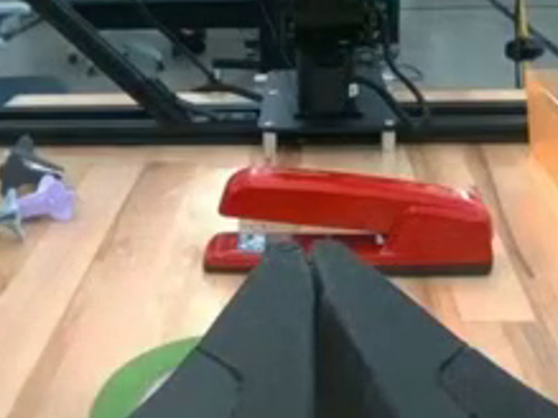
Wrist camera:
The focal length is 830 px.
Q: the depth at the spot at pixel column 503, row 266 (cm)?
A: ~54.3 centimetres
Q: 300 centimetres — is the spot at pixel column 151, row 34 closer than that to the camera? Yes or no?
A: yes
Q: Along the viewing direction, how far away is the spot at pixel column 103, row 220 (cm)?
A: ~61.9 centimetres
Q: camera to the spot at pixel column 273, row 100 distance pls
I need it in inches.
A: ~30.9 inches
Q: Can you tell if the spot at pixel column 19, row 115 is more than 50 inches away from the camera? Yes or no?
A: no
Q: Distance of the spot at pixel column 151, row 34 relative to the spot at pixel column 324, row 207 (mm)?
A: ~858 millimetres
